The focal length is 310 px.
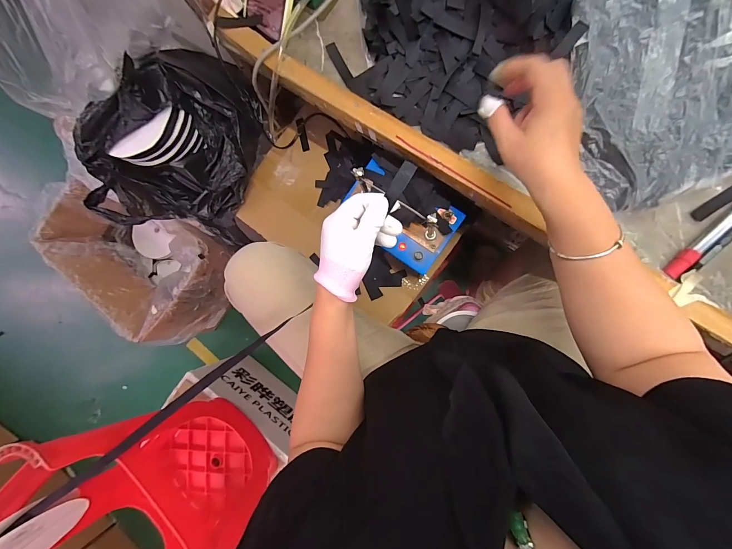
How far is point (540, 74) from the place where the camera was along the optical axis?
0.278 m

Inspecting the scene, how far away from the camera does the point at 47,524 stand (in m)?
0.491

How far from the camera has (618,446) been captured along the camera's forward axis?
0.203 m

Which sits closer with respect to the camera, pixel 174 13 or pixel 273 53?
pixel 273 53

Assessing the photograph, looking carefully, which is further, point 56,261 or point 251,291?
point 56,261

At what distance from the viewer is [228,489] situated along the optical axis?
2.639 ft

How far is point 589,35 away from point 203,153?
684 mm

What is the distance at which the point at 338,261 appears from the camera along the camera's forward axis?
336mm

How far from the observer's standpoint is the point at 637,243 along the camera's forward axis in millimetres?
386

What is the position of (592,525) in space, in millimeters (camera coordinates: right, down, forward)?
(119, 133, 166)

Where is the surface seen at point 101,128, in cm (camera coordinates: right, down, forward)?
(-51.0, -28.3, 60.6)

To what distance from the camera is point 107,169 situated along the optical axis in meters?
0.646

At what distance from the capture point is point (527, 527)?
187mm

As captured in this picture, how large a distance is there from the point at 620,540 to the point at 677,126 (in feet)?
1.458

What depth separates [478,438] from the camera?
23.1cm

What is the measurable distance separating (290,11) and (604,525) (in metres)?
0.611

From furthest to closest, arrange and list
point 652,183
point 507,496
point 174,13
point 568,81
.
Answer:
point 174,13 → point 652,183 → point 568,81 → point 507,496

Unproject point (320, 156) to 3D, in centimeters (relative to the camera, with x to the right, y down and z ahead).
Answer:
(-9.5, -24.3, 64.9)

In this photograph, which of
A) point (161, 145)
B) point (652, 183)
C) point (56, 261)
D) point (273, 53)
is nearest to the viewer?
point (652, 183)

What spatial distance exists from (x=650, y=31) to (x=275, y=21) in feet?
1.582

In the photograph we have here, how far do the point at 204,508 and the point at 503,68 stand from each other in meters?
1.089

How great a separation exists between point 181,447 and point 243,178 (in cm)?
71.6
